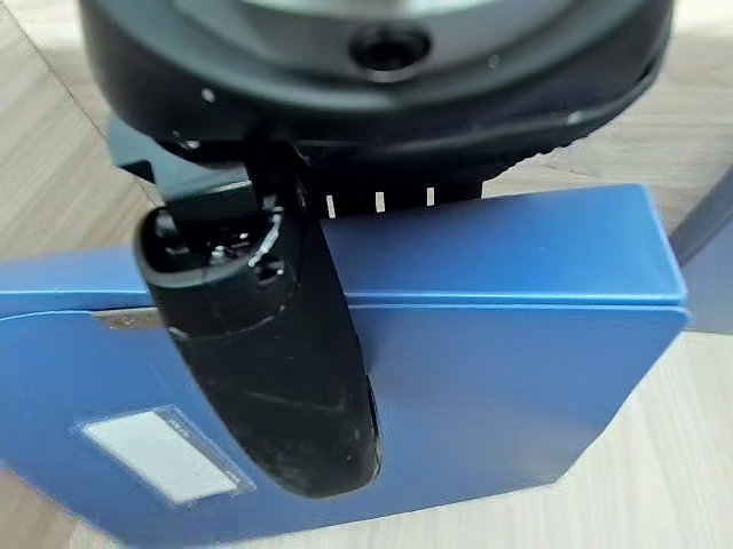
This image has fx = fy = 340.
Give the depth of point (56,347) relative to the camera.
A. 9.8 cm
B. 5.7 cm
A.
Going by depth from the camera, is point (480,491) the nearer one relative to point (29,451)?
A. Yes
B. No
B.
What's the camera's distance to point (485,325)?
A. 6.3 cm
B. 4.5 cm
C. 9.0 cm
C.
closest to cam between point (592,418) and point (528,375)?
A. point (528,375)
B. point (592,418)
A.
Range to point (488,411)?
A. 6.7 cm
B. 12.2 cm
B.
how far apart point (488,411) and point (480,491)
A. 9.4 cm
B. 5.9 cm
A.
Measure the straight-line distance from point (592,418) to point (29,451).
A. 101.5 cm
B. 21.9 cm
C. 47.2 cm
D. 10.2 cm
B.
